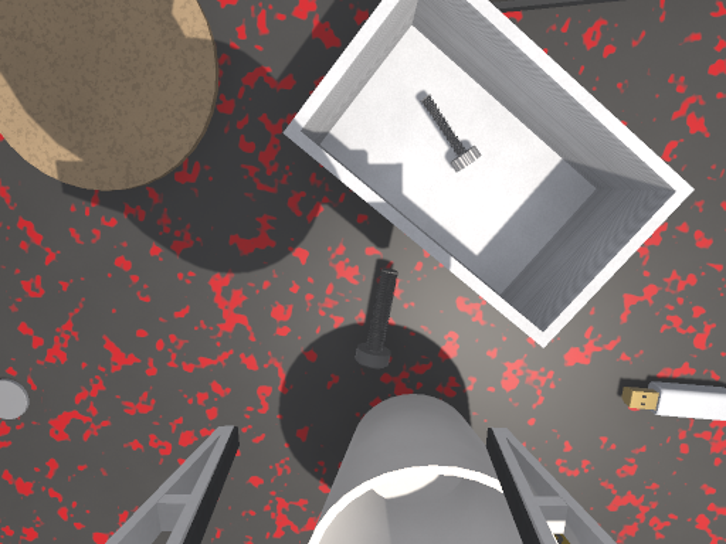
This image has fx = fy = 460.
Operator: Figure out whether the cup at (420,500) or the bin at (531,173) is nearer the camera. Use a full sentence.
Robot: The bin at (531,173) and the cup at (420,500) differ in depth, and the closer of them is the bin.
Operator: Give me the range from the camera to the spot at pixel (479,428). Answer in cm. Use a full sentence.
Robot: The spot at pixel (479,428) sits 22.1 cm from the camera.
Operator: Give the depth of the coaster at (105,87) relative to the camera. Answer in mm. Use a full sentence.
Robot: In this image, the depth of the coaster at (105,87) is roughly 191 mm.
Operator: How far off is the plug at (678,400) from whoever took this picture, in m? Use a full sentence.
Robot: Along the camera's viewing axis, the plug at (678,400) is 0.205 m out.
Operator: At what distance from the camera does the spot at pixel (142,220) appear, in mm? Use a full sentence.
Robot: The spot at pixel (142,220) appears at a camera distance of 205 mm.
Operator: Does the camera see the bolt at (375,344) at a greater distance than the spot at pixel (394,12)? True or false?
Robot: True.
